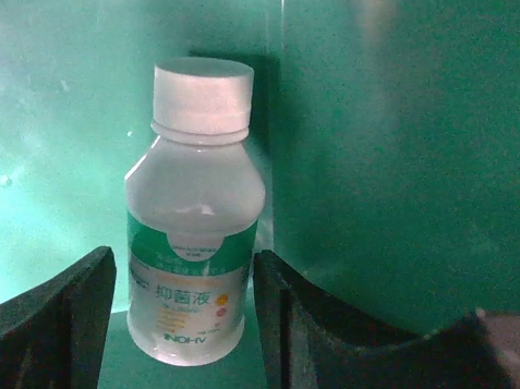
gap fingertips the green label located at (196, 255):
34 millimetres
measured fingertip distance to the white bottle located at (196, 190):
44 millimetres
